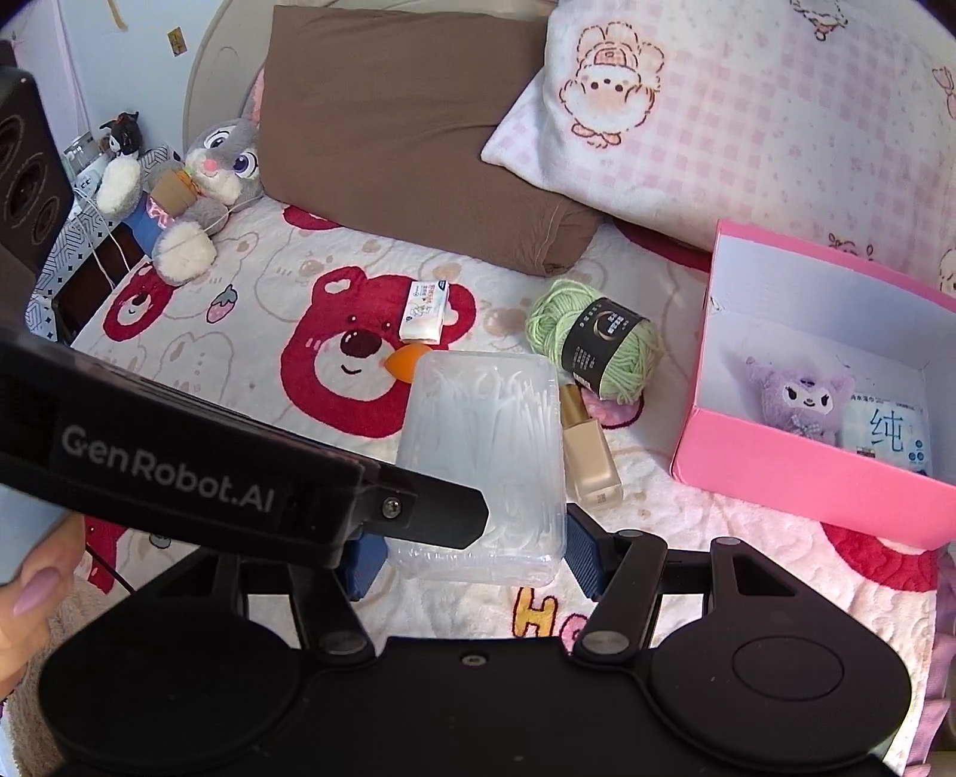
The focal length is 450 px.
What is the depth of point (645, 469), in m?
0.333
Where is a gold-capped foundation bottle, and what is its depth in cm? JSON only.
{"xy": [588, 454], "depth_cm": 32.8}
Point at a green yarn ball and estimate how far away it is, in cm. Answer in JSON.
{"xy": [591, 340], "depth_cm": 33.9}
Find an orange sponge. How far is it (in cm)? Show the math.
Pixel: (401, 361)
Endpoints: (394, 378), (415, 343)
Apparent span = √((415 - 394)² + (378 - 343)²) = 41 px
Physical span ≈ 3.9 cm
Depth = focal length · physical span / apparent span = 450 · 3.9 / 41 = 42.8 cm
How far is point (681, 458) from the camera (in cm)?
28.9
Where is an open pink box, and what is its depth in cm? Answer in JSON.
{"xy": [794, 472], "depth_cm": 23.4}
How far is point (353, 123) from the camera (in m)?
0.506
